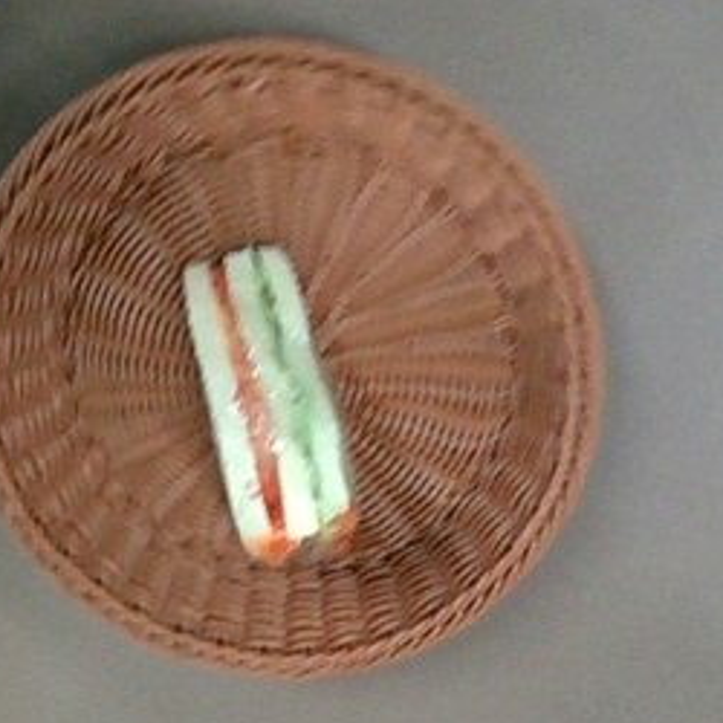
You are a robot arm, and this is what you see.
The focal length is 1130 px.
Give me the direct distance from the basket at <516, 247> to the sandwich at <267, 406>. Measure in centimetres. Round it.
Around 13 cm, point to point.

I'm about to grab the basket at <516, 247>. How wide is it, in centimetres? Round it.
That'd be about 29 cm.

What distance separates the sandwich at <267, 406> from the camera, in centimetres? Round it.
Looks like 47 cm.

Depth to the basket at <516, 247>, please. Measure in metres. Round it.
Estimated at 0.50 m.

